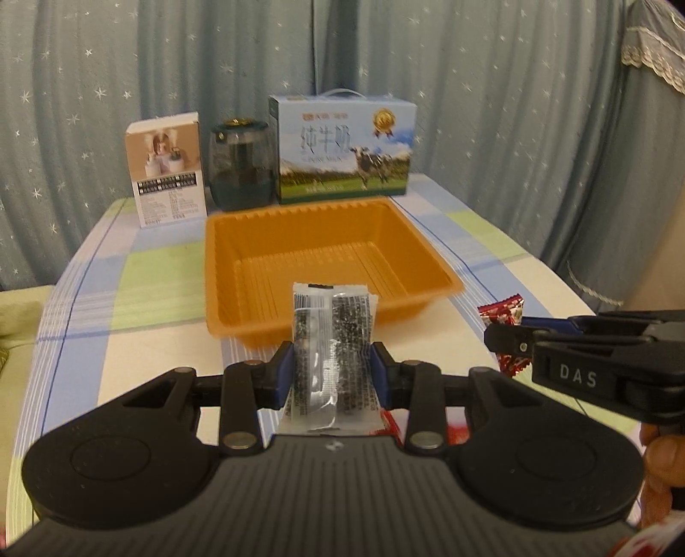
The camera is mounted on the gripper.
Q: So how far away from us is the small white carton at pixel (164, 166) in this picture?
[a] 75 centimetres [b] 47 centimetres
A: b
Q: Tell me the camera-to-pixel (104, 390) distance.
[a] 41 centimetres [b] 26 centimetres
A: b
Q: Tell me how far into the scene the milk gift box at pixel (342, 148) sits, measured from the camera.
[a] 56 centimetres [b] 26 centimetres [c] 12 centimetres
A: a
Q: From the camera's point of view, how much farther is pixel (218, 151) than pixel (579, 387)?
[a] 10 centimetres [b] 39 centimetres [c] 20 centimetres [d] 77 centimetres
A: b
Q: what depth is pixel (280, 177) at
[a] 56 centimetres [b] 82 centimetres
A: a
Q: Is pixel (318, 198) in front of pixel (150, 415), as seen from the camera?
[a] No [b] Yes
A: a
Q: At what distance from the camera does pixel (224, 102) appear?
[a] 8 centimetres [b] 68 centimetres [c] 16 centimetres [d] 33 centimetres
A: b
